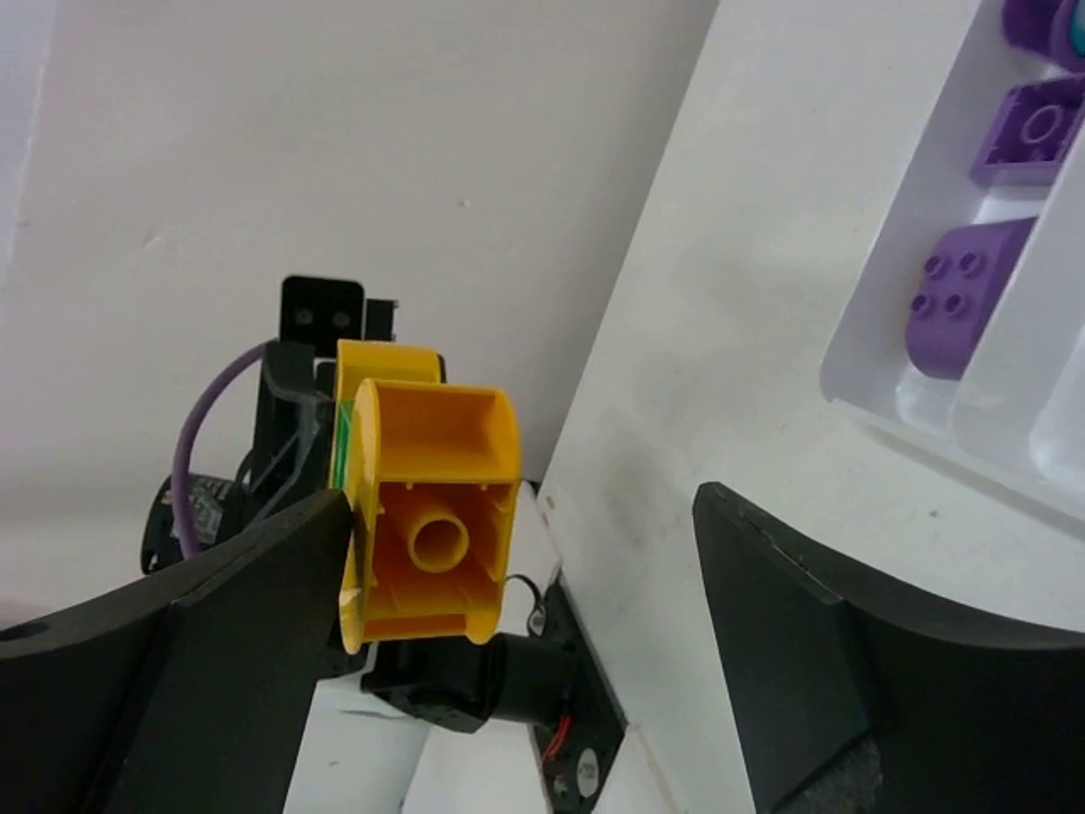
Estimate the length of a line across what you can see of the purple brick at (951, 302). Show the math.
Actual span ≈ 5.8 cm
Endpoints: (920, 368), (989, 224)
Apparent span = sqrt((989 - 920)^2 + (368 - 224)^2) = 160 px
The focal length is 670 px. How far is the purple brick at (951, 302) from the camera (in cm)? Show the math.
Depth = focal length * actual span / apparent span = 670 * 5.8 / 160 = 24.3 cm
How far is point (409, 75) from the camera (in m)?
0.64
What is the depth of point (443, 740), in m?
0.81
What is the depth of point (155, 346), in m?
0.64
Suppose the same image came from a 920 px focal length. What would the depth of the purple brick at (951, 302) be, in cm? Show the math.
Depth = focal length * actual span / apparent span = 920 * 5.8 / 160 = 33.4 cm
